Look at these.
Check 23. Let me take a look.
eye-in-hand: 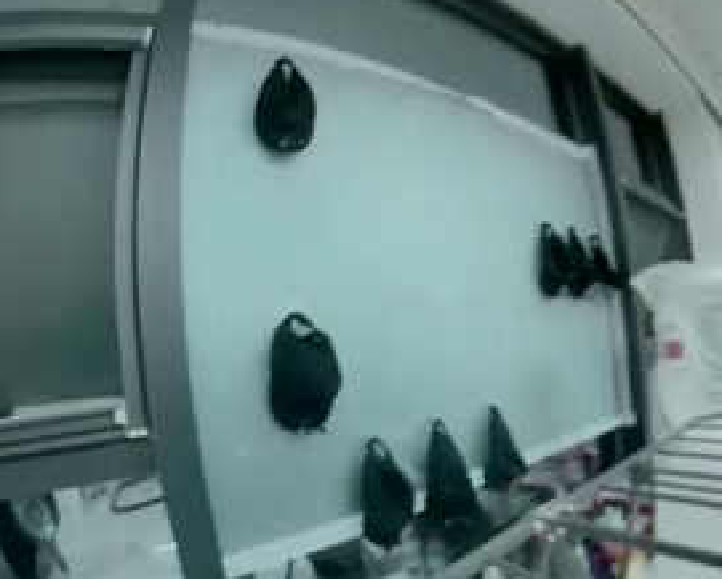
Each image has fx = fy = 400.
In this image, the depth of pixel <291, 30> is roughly 1.132 metres.
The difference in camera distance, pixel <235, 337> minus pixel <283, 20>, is -0.314 metres.
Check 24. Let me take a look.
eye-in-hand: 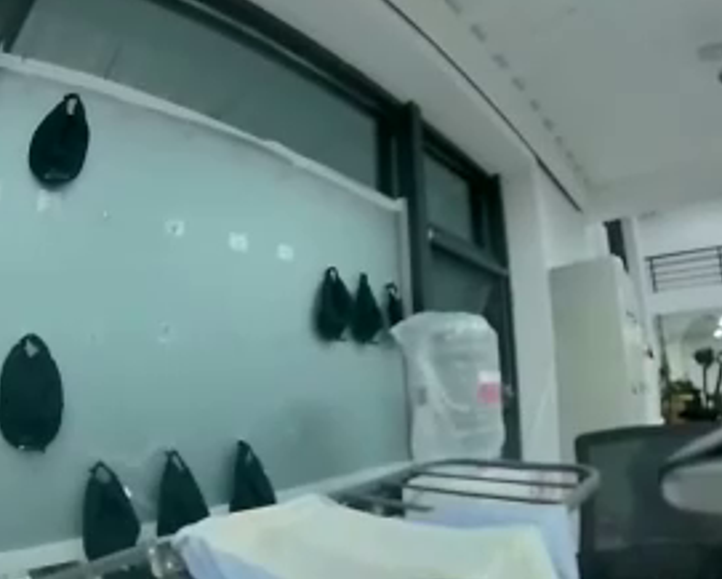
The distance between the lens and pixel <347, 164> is 1.846 metres.
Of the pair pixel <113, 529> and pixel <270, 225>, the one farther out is pixel <270, 225>.
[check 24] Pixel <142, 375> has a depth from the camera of 0.982 metres.
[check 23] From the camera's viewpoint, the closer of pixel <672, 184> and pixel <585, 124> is pixel <585, 124>.
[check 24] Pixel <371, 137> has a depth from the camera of 2.018 metres.
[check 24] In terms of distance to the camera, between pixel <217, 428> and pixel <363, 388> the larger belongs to pixel <363, 388>.
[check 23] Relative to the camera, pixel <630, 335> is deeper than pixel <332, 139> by 0.401 metres.
